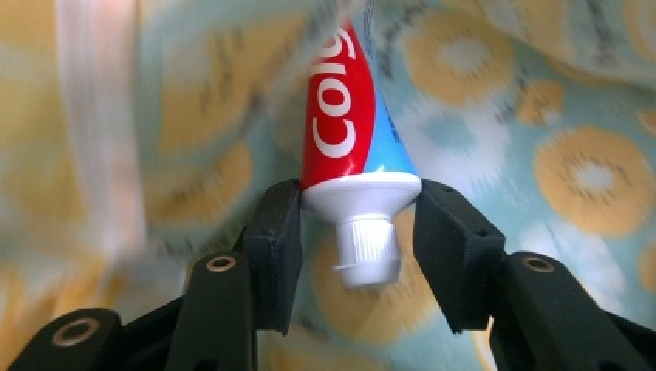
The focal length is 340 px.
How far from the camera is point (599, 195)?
131mm

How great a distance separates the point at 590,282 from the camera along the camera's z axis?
0.398 ft

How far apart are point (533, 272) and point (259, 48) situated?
124 millimetres

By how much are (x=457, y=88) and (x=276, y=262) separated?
0.361 ft

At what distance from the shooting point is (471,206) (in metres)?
0.08

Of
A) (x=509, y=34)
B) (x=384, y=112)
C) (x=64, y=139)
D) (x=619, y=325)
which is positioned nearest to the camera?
(x=619, y=325)

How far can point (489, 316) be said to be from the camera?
2.92 inches

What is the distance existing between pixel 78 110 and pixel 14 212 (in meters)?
0.04

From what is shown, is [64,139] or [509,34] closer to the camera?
[64,139]

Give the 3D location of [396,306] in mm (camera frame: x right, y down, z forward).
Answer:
(23, 41, 114)

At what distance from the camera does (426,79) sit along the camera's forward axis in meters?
0.14

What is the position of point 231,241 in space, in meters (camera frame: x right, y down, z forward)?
(-0.034, 0.020, 0.118)

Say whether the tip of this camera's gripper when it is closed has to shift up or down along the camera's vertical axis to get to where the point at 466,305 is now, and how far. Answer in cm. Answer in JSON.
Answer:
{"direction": "down", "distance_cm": 1.9}

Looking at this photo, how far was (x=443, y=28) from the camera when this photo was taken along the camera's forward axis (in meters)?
0.15

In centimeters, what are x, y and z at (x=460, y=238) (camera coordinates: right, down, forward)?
(2.9, 1.1, 7.3)

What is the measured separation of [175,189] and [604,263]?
0.16 m

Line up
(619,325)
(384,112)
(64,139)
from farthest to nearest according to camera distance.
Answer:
(64,139) > (384,112) > (619,325)

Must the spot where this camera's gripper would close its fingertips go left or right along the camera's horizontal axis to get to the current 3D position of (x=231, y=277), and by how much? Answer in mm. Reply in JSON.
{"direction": "left", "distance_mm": 28}

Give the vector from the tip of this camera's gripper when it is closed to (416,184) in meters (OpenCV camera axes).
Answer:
(0.014, -0.008, -0.024)

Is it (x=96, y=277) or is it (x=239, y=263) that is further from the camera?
(x=96, y=277)

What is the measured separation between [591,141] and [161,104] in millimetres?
174

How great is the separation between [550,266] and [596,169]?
95 millimetres

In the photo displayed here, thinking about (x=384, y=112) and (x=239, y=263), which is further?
(x=384, y=112)

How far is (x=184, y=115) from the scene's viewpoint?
5.08 inches

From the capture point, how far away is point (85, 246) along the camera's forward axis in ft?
0.37

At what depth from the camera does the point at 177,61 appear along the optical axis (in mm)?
133

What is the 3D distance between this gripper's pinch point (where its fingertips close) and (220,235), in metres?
0.05
